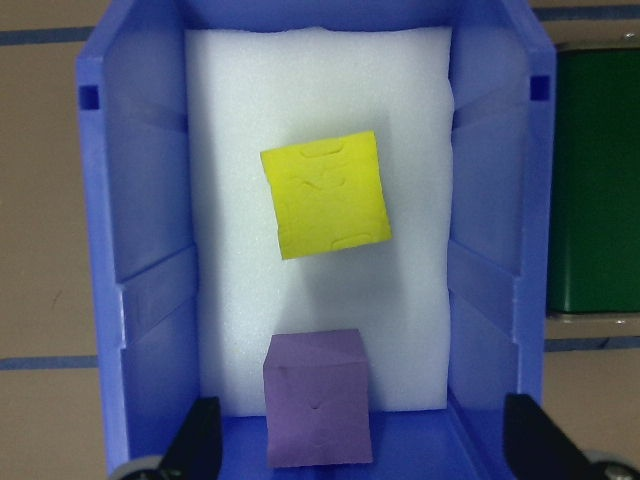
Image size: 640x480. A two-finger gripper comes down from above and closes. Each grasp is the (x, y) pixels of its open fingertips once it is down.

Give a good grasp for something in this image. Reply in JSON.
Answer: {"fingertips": [[260, 207], [394, 182]]}

